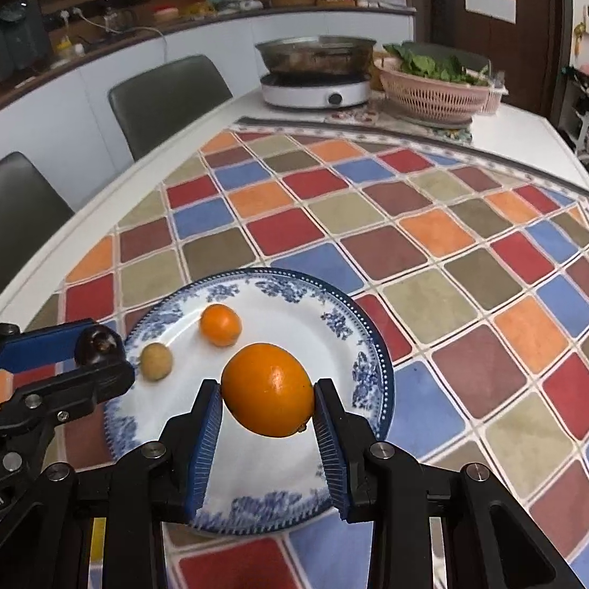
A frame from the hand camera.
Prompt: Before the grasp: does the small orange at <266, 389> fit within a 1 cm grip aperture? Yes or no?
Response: no

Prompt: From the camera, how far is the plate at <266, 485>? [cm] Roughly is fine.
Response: 19 cm

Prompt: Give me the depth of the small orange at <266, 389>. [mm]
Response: 108 mm

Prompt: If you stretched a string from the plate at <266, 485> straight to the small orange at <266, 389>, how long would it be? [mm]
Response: 118 mm

